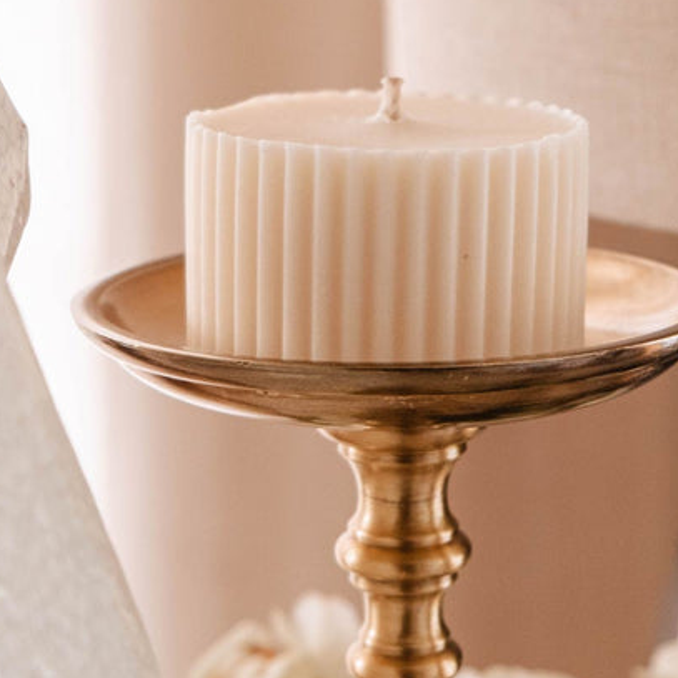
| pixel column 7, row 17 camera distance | 88.2 cm. |
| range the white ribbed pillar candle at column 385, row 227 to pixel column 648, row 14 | 15.7 cm. |
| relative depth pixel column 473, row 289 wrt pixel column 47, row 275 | -37.8 cm. |
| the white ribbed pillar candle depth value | 53.1 cm. |
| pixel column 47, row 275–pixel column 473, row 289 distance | 39.7 cm. |
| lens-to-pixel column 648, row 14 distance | 67.0 cm. |
